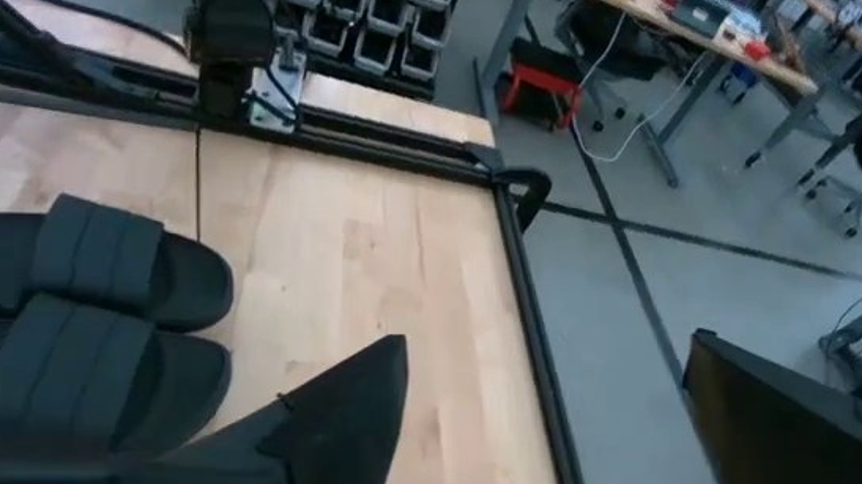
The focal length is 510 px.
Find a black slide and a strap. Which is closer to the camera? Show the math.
Black slide: pixel (106, 385), depth ≈ 31.3 cm
Strap: pixel (100, 242), depth ≈ 34.9 cm
Compare the depths: 31.3 < 34.9
Closer to the camera: black slide
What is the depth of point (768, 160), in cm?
379.7
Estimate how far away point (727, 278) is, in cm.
249.9
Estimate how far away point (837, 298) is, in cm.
281.2
